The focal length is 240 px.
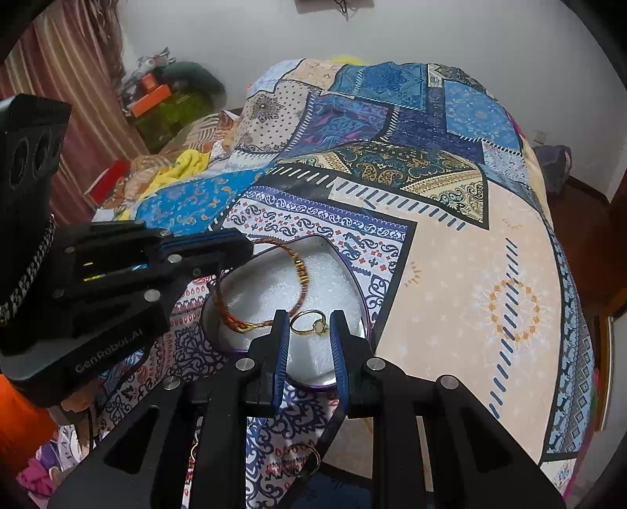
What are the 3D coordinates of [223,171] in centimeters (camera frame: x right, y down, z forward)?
(-17.4, -18.8, 47.8)

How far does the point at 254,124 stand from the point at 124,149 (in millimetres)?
1565

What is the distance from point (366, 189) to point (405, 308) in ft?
0.39

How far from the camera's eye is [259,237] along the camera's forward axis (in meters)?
0.21

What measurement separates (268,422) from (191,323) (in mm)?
106

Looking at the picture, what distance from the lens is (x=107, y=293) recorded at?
73mm

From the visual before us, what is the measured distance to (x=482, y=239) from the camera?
0.18 metres

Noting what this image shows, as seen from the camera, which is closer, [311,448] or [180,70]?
[311,448]

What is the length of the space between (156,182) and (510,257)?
0.73 meters

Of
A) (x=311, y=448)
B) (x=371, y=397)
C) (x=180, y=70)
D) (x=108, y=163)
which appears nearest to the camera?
(x=371, y=397)

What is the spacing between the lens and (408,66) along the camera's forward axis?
1.573 ft

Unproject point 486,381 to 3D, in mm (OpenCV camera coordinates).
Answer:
(123, 83, 114)

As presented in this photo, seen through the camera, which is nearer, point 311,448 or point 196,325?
point 311,448

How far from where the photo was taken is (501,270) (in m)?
0.16

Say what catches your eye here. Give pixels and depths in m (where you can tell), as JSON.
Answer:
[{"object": "patchwork bedspread", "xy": [450, 254], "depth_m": 0.175}, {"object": "gold ring", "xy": [309, 324]}, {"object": "red-and-gold cord bracelet", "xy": [270, 289]}, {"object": "heart-shaped tin", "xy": [354, 282], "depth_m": 0.145}]

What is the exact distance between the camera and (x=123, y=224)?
0.12 metres

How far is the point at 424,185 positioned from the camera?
0.21 m

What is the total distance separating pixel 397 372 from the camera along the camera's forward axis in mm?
72
